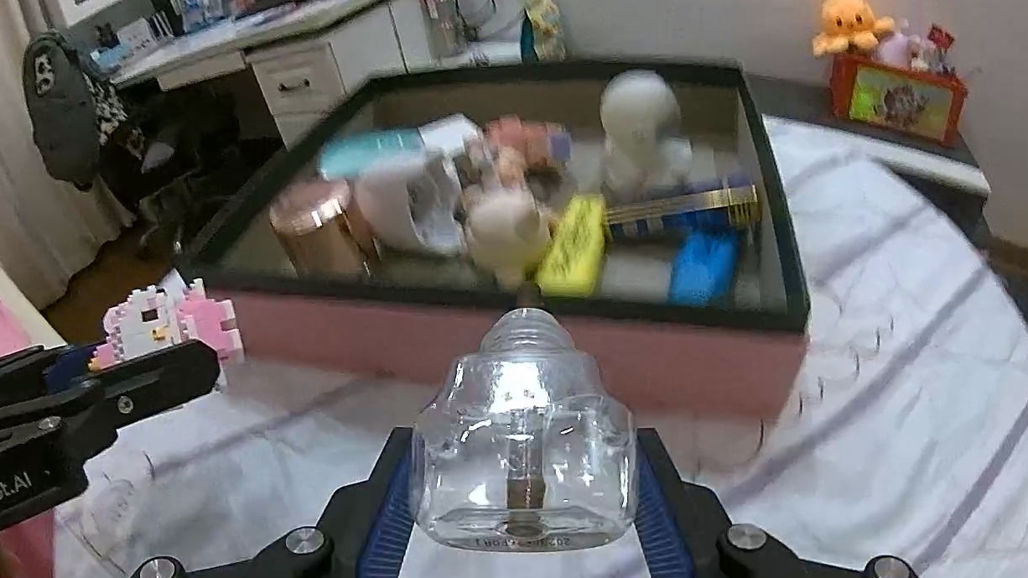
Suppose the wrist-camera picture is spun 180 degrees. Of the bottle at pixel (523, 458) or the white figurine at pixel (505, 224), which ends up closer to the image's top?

the bottle

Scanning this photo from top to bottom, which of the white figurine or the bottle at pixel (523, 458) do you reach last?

the bottle

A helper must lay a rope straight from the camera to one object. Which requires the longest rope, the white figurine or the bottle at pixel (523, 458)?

the white figurine

